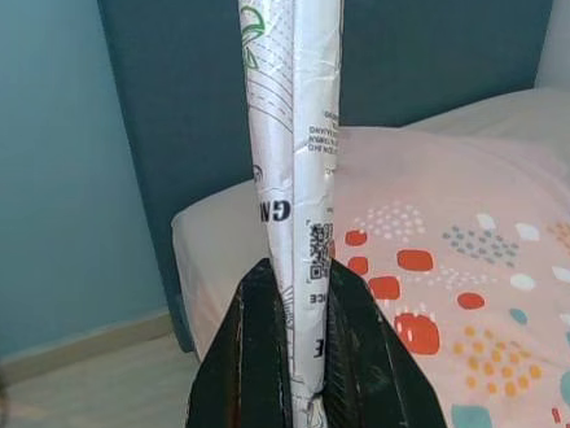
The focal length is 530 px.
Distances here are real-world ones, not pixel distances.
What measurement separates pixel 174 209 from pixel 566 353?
26.72 inches

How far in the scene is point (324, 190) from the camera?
0.283ft

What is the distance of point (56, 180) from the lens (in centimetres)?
91.0

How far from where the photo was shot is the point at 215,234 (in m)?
0.81

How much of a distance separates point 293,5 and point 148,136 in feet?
2.60

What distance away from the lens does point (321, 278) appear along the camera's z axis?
8.6 cm

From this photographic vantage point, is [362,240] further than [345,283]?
Yes

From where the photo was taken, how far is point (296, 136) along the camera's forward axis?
8.6 centimetres

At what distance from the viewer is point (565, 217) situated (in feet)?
1.71

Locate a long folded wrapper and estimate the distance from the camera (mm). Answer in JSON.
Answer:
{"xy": [293, 99], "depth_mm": 87}

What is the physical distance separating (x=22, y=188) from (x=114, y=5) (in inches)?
14.70

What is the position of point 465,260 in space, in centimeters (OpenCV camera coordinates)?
(15.0, 3.8, 45.6)

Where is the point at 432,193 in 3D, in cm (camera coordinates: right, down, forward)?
(14.3, -2.0, 53.4)

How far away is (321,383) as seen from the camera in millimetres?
87

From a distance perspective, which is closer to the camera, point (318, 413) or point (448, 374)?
point (318, 413)

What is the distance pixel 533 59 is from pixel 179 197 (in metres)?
0.77

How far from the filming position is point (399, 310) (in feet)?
1.37

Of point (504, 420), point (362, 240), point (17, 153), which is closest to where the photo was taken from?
point (504, 420)
